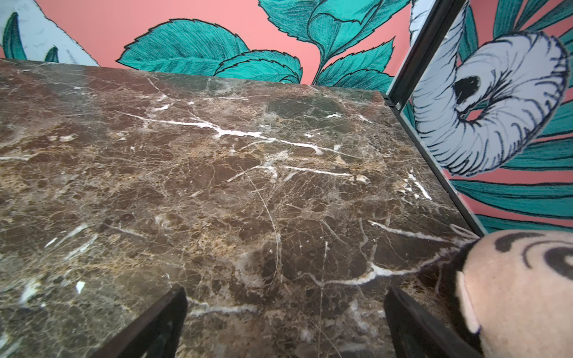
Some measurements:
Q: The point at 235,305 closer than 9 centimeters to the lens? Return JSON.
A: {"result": false}
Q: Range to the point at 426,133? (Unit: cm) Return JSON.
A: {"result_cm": 37.6}
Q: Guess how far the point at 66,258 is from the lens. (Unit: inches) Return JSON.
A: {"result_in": 6.2}
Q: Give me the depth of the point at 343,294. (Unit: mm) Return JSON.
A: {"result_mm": 164}
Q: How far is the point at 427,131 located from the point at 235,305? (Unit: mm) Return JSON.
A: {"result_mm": 417}
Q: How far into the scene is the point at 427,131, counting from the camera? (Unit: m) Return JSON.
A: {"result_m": 0.374}
